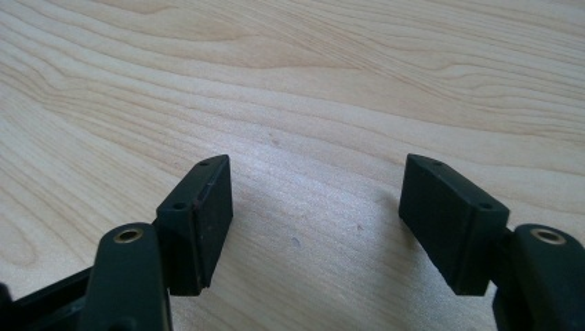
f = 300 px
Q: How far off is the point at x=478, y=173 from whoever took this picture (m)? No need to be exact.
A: 0.11
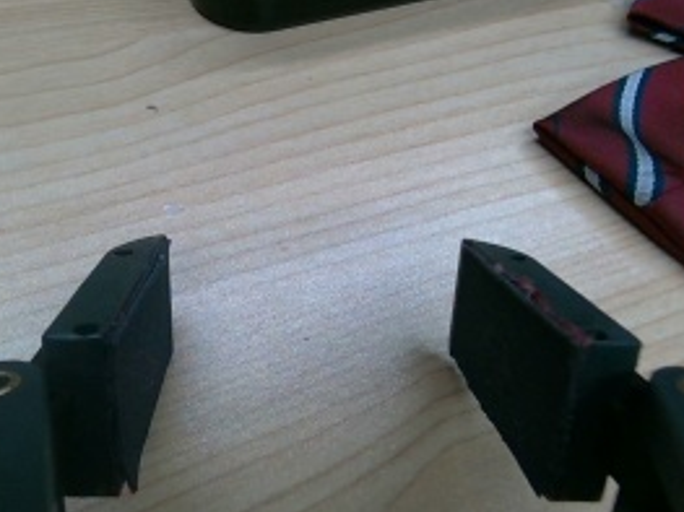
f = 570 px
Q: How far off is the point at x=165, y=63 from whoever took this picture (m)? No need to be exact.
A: 0.14
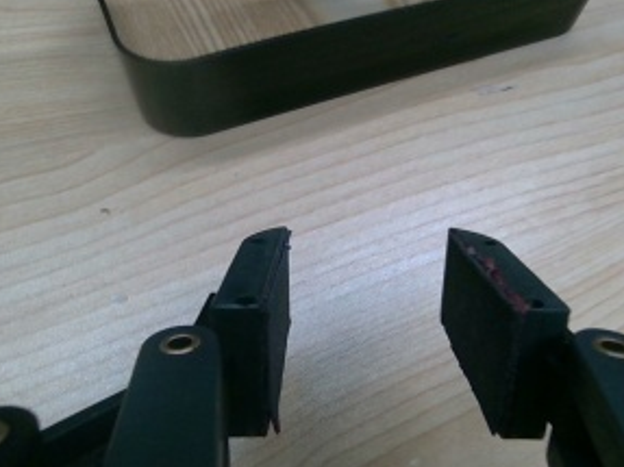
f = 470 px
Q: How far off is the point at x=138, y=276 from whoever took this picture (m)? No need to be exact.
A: 0.13
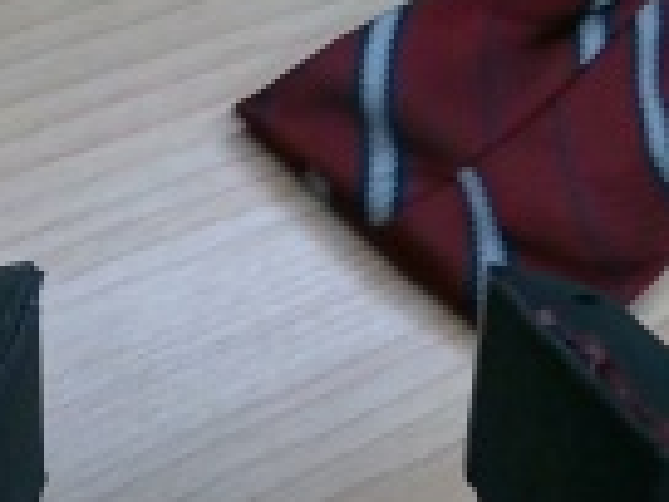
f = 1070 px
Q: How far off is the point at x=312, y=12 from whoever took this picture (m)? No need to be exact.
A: 0.19
